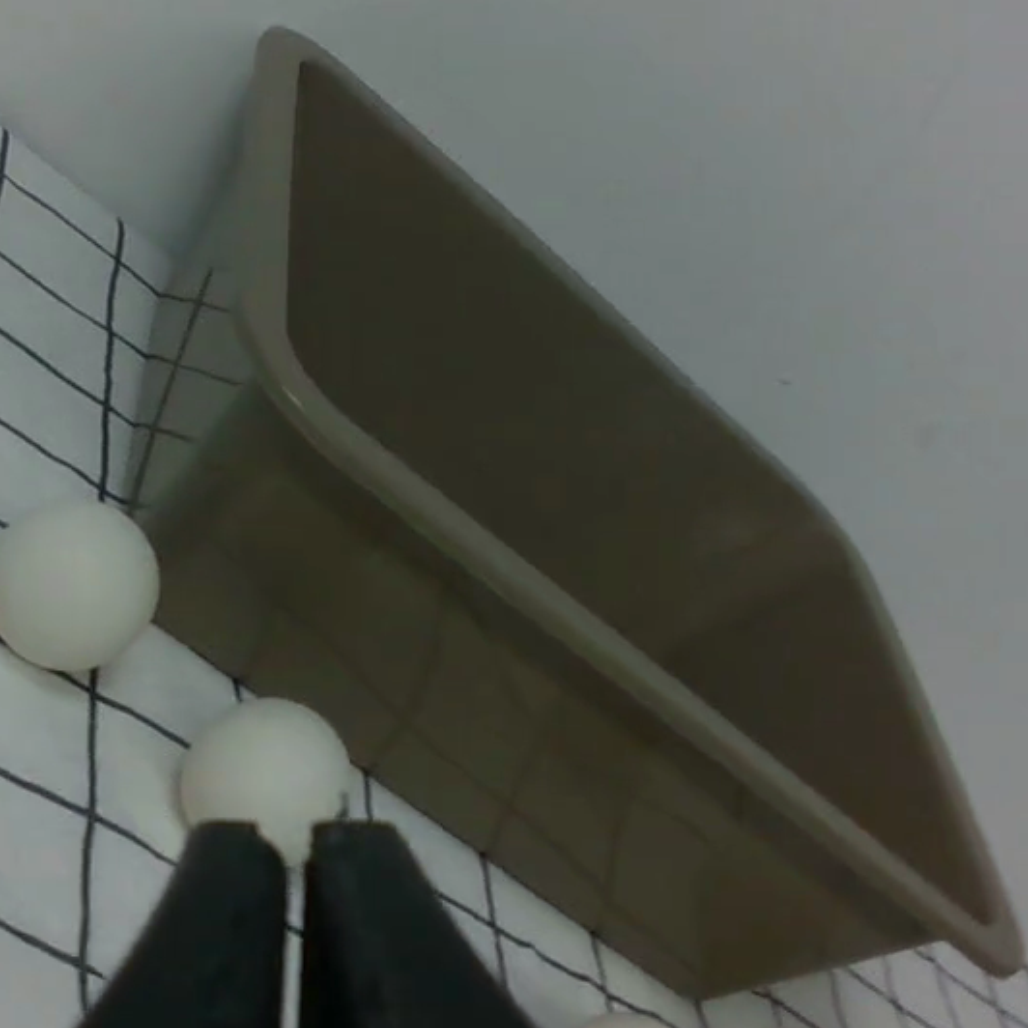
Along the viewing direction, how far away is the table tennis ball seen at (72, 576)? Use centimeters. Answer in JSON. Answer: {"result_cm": 40}
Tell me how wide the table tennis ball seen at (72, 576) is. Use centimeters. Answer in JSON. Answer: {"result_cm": 4}
